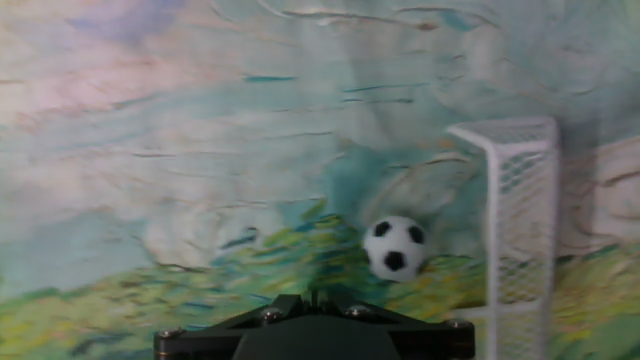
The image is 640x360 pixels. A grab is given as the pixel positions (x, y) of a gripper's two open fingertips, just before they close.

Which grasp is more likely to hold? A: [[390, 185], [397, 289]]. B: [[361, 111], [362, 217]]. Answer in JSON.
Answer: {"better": "A", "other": "finger_hits_object"}

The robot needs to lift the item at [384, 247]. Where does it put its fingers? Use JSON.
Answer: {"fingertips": [[390, 286], [391, 188]]}

